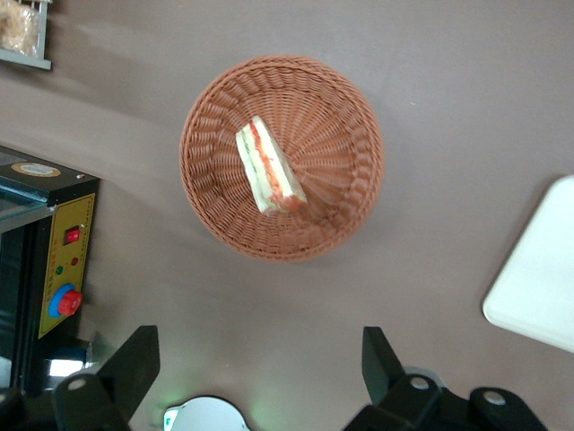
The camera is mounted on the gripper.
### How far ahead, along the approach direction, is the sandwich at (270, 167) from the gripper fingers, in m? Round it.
About 0.31m, forward only.

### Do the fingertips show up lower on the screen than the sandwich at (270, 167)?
Yes.

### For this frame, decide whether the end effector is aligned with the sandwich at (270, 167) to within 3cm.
No.

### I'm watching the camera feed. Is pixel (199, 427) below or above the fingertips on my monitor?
In the image, pixel (199, 427) is below the fingertips.

